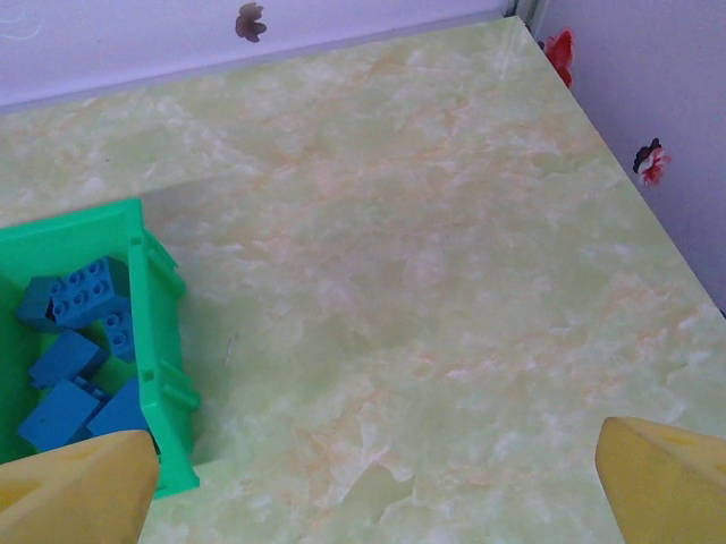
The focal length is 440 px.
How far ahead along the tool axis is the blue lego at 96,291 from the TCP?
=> Approx. 192 mm.
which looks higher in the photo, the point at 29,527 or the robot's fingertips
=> The robot's fingertips.
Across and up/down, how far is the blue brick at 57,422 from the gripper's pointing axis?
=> 191 mm to the left, 123 mm down.
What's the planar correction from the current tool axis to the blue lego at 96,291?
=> 182 mm to the left, 63 mm down.
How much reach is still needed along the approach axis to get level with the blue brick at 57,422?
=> Approx. 135 mm.
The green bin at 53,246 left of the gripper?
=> Yes.
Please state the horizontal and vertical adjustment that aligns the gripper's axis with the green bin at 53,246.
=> 210 mm to the left, 34 mm down.
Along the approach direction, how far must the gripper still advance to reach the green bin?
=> Approx. 203 mm.
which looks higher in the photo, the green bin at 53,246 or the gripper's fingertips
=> The green bin at 53,246.
